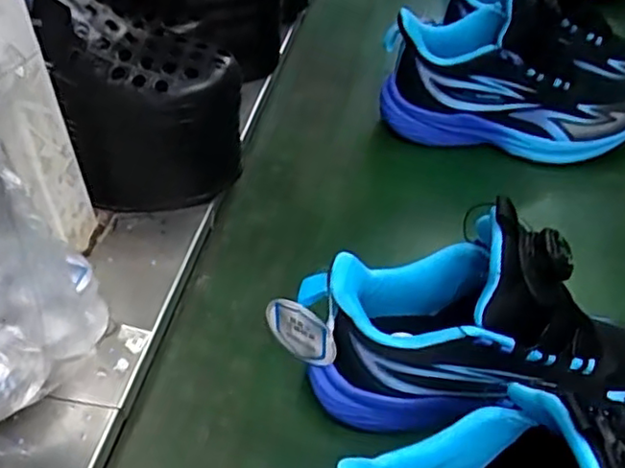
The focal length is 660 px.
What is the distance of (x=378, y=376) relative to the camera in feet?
1.218

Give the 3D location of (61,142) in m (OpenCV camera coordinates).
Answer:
(-0.162, -0.059, 0.441)

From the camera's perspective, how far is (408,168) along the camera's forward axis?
59.2 cm

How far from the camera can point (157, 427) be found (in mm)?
416

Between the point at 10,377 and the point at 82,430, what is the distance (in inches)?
2.01

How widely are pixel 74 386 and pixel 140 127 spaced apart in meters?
0.189

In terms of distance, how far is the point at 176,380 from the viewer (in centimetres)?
43.7

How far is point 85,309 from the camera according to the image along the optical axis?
1.441ft

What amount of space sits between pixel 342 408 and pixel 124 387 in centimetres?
13.4

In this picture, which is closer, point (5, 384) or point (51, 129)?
point (5, 384)

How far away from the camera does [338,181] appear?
577 mm

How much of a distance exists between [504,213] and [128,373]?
24.9 centimetres

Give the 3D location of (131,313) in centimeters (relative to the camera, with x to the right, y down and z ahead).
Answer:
(-12.2, 5.3, 45.4)

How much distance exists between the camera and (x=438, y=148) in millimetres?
607

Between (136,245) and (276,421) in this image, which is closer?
(276,421)

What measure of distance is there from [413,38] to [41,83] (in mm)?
311

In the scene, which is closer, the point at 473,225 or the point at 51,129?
the point at 473,225

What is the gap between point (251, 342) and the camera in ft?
1.492

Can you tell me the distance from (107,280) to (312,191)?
0.186 meters

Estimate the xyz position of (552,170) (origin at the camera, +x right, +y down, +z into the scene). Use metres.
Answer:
(0.212, -0.057, 0.575)

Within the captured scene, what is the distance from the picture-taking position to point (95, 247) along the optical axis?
0.492m

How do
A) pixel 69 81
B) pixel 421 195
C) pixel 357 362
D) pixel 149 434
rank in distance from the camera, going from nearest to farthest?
pixel 357 362
pixel 149 434
pixel 69 81
pixel 421 195

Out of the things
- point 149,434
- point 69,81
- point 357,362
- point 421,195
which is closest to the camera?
point 357,362
